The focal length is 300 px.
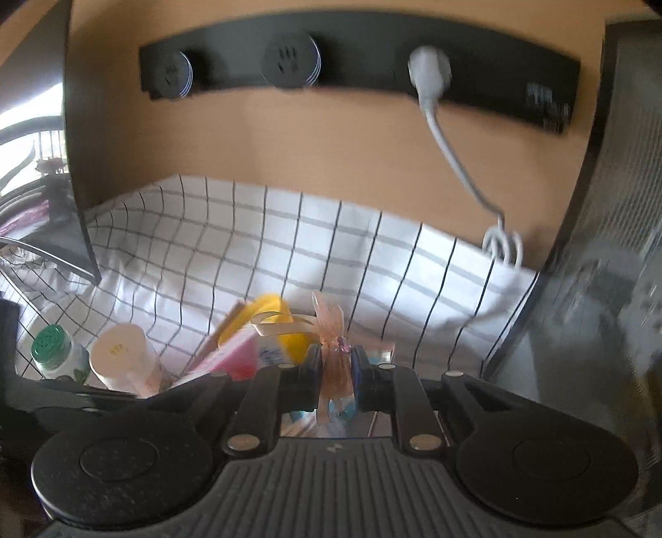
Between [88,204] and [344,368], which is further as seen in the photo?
[88,204]

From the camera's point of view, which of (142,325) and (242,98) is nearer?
(242,98)

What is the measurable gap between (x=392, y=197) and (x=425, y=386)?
26.9 centimetres

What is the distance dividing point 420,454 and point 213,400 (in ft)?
0.17

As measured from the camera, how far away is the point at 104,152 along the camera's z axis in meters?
0.37

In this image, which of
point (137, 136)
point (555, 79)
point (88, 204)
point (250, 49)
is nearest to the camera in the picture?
point (555, 79)

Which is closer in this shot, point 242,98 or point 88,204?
point 242,98

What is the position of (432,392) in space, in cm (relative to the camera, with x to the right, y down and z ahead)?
(2.9, 3.3, 8.3)

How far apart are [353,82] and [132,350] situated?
33.6cm

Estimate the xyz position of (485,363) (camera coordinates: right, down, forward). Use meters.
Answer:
(0.188, 0.103, 0.338)

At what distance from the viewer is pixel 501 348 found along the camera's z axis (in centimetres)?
30.3

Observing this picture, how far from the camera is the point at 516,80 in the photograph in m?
0.20

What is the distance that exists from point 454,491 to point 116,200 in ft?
1.75

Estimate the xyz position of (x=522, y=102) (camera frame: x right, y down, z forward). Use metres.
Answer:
(0.172, -0.162, 0.207)

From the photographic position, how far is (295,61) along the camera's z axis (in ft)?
0.77

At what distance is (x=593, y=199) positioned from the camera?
18.3 cm

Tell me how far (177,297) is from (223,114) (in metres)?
0.25

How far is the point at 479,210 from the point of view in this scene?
0.30 metres

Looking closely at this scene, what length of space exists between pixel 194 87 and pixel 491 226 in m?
0.36

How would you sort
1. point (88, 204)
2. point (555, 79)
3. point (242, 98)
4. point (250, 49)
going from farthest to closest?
point (88, 204) > point (242, 98) > point (250, 49) > point (555, 79)

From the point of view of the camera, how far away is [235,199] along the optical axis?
0.37 metres

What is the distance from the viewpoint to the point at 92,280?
0.34m

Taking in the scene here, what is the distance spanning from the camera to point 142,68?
0.27 metres
